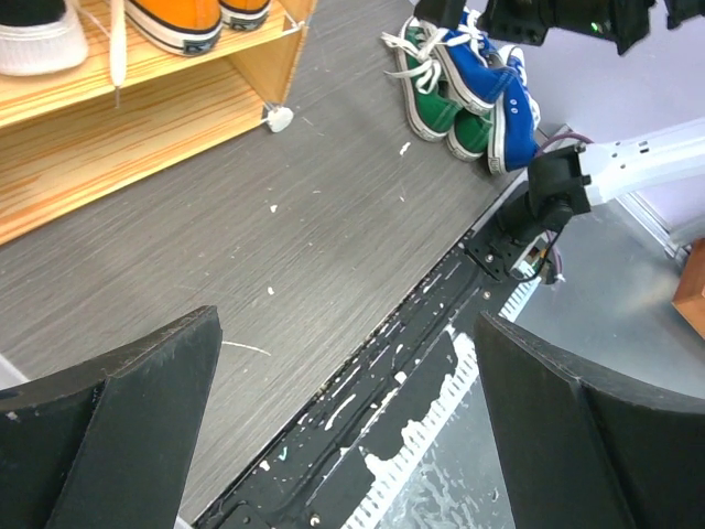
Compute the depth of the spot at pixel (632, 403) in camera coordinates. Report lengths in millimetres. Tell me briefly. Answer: Roughly 70 millimeters from the viewpoint.
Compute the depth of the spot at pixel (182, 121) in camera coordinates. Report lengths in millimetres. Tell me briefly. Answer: Roughly 513 millimeters from the viewpoint.
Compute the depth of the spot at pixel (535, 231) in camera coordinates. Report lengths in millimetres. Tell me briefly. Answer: Roughly 607 millimeters from the viewpoint.
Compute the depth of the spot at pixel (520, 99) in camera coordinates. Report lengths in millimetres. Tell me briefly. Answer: Roughly 660 millimeters from the viewpoint.
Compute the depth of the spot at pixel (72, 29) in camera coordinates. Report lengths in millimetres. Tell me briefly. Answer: Roughly 317 millimeters from the viewpoint.
